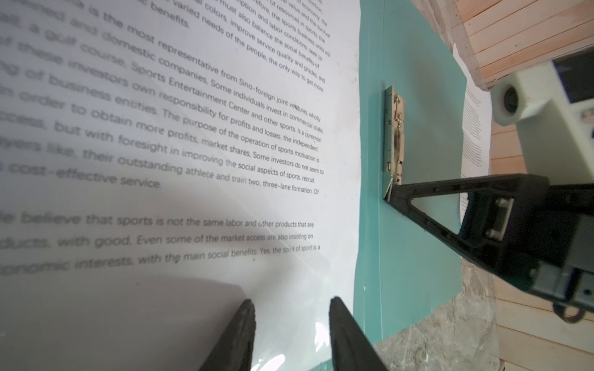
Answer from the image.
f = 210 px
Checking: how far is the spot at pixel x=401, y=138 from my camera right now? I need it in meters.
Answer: Close to 0.185 meters.
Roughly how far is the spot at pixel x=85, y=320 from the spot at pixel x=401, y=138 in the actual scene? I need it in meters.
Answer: It's about 0.218 meters.
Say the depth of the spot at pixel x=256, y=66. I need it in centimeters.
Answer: The depth is 10.6 centimeters.
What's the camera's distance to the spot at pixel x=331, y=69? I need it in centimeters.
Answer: The camera is 14.3 centimeters from the spot at pixel x=331, y=69.
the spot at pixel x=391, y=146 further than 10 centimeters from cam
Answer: yes
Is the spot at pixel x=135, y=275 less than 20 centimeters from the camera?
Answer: yes
